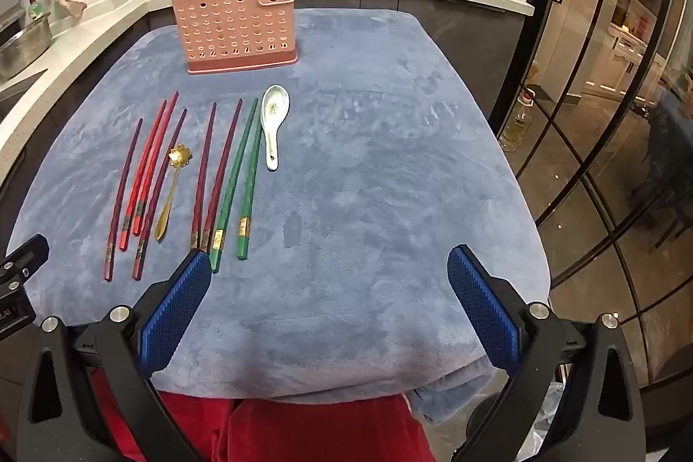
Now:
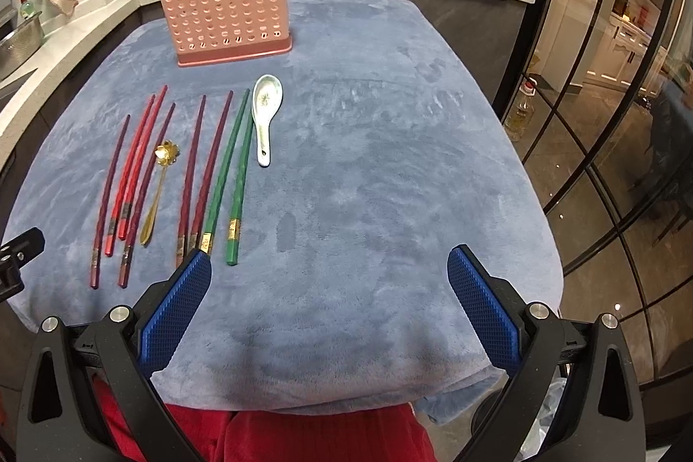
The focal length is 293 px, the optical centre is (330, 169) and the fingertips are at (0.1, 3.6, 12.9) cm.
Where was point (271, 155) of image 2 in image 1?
[278, 160]
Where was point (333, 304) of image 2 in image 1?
[334, 295]
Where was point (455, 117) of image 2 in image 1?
[449, 127]
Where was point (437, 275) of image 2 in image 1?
[430, 271]
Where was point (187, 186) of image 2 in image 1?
[200, 187]
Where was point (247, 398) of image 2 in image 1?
[253, 383]
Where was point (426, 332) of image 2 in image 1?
[419, 322]
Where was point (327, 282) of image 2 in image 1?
[329, 275]
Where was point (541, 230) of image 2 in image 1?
[529, 232]
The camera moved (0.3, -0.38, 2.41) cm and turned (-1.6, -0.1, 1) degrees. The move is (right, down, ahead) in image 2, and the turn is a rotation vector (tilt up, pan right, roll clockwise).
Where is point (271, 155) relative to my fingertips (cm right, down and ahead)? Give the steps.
Match in image 1: (278, 160)
Lens distortion: small
Without the rotation = (278, 160) rotated by (1.6, 0.1, -1) degrees = (278, 153)
Shift in x = 278 − 271 = 7 px, too small to triangulate
Depth ≈ 28.5 cm
Right of the camera ≈ -5.9 cm
Down from the camera ≈ -1.4 cm
Offset = (right, down, depth) − fingertips = (-5.9, -1.4, 28.5) − (0.1, 3.6, 12.9) = (-6.0, -5.0, 15.6) cm
Would closing now pinch that exact spot? no
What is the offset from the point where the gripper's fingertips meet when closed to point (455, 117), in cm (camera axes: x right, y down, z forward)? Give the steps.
Match in image 1: (449, 127)
Lens distortion: small
Without the rotation = (449, 127) rotated by (1.6, 0.1, -1) degrees = (449, 116)
Shift in x = 449 − 455 = -6 px, too small to triangulate
Depth ≈ 32.2 cm
Right of the camera ≈ 14.8 cm
Down from the camera ≈ -6.2 cm
Offset = (right, down, depth) − fingertips = (14.8, -6.2, 32.2) − (0.1, 3.6, 12.9) = (14.7, -9.8, 19.3) cm
Would closing now pinch that exact spot? no
